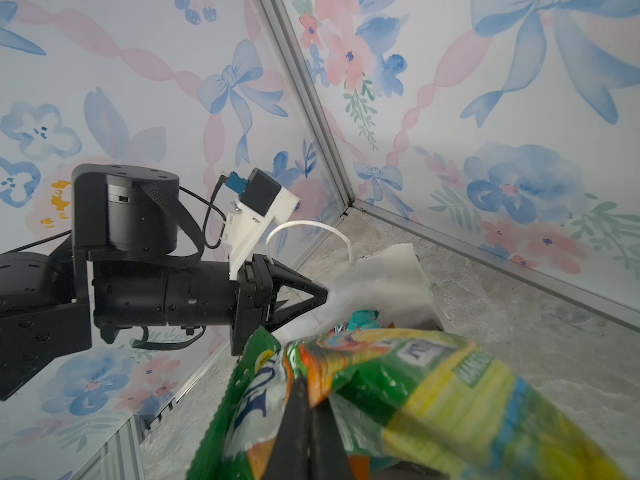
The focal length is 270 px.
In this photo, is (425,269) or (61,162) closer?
(61,162)

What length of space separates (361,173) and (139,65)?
1.558 ft

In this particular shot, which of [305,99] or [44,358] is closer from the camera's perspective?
[44,358]

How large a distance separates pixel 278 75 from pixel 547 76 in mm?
438

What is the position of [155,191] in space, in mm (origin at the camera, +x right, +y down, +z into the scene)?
(-121, -33, 193)

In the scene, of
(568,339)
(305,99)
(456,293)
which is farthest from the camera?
(305,99)

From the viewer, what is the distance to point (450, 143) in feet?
1.444

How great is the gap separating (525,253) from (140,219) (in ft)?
1.850

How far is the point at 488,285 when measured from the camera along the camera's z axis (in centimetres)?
48.3

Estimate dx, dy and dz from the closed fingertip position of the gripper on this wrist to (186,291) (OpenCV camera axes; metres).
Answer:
(-0.110, -0.010, 0.134)

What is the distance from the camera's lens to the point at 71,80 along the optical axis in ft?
1.155

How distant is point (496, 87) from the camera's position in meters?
0.342

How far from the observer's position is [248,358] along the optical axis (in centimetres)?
11.6

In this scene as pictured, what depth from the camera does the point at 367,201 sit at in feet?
2.441

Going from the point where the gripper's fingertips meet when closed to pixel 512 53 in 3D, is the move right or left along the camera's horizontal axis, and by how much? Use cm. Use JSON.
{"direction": "right", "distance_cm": 21.9}

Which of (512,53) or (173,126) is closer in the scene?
(512,53)

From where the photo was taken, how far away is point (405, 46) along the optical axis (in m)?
0.385

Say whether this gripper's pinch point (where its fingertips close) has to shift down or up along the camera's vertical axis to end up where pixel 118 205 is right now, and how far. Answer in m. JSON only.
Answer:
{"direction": "up", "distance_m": 0.074}

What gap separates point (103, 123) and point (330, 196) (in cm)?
51.3

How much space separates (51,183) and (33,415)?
0.413 m

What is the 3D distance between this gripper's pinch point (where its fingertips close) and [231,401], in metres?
0.031

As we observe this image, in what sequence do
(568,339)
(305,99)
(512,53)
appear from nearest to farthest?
(512,53), (568,339), (305,99)

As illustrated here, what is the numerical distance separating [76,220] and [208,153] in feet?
1.191

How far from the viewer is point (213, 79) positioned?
47.3 cm

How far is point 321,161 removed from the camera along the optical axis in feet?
2.278

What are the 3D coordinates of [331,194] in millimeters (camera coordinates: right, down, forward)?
(28, -120, 757)

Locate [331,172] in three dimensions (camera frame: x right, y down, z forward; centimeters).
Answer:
(2.8, -16.9, 71.9)
